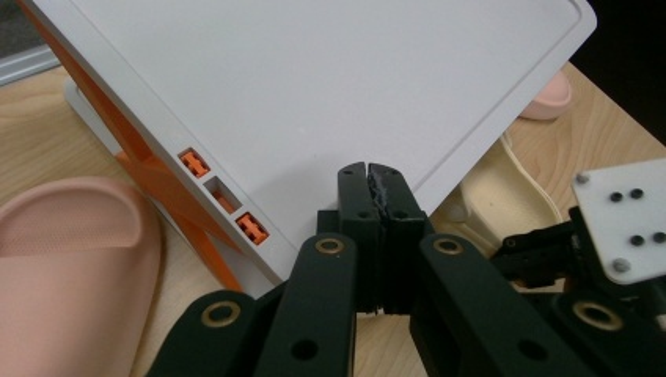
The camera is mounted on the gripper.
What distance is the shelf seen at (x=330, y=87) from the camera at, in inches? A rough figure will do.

The camera is 5 in from the shelf seen at (x=330, y=87).

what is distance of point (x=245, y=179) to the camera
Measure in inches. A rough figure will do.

4 in, roughly.

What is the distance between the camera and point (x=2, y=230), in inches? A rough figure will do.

It's 8 in away.

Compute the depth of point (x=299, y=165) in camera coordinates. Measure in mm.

114 mm.

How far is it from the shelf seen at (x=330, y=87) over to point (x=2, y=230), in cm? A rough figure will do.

Roughly 23 cm in a straight line.

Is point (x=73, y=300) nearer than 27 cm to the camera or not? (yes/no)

yes

